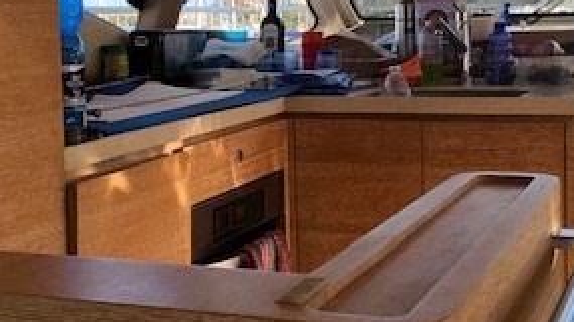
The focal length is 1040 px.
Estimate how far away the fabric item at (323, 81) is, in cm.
310.0
